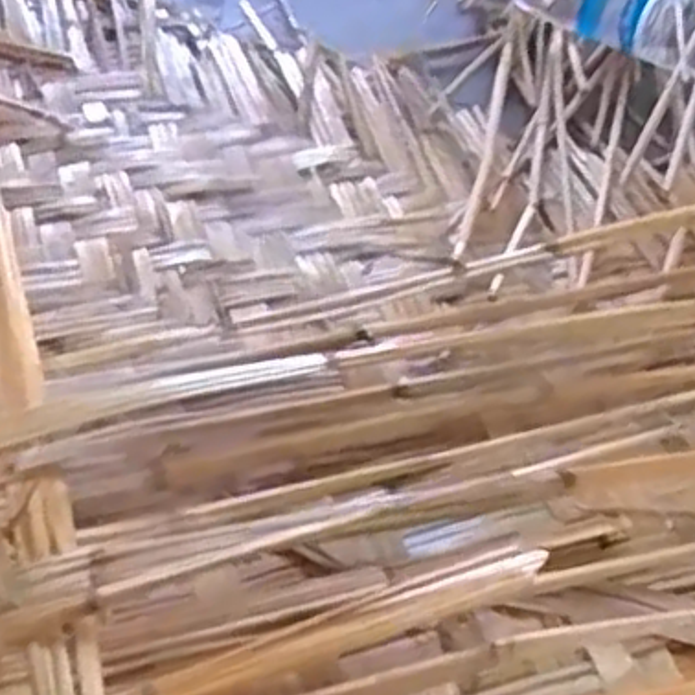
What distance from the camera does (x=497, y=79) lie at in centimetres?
89.2

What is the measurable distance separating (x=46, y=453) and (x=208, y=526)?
93mm

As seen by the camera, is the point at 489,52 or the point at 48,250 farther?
the point at 489,52

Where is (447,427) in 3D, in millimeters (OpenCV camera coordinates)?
(55, 43, 625)

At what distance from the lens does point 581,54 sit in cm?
92.4

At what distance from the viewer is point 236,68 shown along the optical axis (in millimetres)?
892

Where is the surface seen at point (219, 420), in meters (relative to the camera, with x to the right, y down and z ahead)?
(-0.068, 0.039, 0.621)

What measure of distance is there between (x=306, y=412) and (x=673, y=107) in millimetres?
419

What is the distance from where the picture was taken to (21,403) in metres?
0.61

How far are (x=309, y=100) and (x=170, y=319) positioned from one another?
0.26m

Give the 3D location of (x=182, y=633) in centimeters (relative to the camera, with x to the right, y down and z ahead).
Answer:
(-7.5, 13.1, 54.0)

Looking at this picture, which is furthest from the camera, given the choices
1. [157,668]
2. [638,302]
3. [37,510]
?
[638,302]

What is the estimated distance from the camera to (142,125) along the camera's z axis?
81.6cm

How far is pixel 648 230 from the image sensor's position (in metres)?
0.73

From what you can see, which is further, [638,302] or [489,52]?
[489,52]

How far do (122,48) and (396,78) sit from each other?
215 mm

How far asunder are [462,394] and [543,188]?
0.695 ft

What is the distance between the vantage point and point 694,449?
60.8 centimetres

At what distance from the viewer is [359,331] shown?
2.149 feet

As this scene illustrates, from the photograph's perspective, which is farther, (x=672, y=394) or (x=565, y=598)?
(x=672, y=394)

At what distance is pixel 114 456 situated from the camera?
0.60 meters

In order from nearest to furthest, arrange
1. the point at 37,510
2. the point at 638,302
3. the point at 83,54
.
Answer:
the point at 37,510, the point at 638,302, the point at 83,54

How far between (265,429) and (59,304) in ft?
0.52
